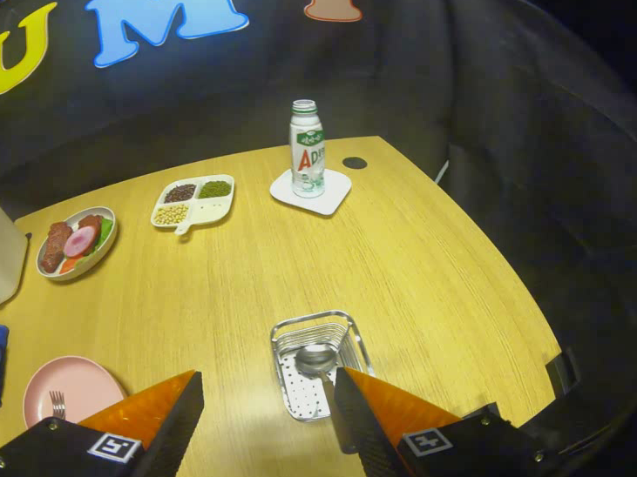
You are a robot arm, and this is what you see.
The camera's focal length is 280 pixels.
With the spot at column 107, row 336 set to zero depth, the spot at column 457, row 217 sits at 0.228m.
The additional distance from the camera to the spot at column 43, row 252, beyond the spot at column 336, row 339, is 0.076m.
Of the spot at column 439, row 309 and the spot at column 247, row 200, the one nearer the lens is the spot at column 439, row 309.
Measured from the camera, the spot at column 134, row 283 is 0.368m away.
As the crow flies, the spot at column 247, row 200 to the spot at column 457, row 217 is 0.424m.
